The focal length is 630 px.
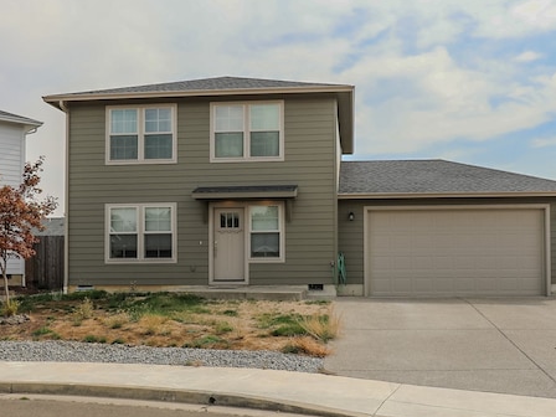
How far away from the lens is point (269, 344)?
10.3 metres

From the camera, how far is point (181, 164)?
56.4ft

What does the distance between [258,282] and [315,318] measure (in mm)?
5101

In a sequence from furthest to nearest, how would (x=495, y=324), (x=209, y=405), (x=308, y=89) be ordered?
(x=308, y=89), (x=495, y=324), (x=209, y=405)

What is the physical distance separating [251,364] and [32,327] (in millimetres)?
5229

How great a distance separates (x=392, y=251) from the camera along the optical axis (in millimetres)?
17309

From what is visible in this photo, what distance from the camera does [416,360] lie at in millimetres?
9251

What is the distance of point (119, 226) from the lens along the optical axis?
685 inches

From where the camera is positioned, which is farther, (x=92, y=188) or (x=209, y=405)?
(x=92, y=188)

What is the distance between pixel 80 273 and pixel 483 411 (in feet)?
43.3

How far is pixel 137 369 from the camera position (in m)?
8.78

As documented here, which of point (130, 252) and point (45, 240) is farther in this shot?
point (45, 240)

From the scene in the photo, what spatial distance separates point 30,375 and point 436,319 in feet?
25.0

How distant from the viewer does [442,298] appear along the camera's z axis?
1606 cm

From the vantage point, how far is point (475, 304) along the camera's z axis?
14559 millimetres

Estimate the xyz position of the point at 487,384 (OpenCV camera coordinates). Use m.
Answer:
(2.64, 2.22, 7.87)

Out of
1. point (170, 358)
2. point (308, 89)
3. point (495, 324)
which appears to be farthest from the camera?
point (308, 89)

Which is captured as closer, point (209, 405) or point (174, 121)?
point (209, 405)

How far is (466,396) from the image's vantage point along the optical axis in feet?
23.8

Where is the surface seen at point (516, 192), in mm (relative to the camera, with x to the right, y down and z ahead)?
(6348, -414, 16602)

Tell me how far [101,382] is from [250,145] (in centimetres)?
996

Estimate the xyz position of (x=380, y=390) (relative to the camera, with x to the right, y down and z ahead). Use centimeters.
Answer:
(124, 220, 759)

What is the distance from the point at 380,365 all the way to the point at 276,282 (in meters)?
7.82
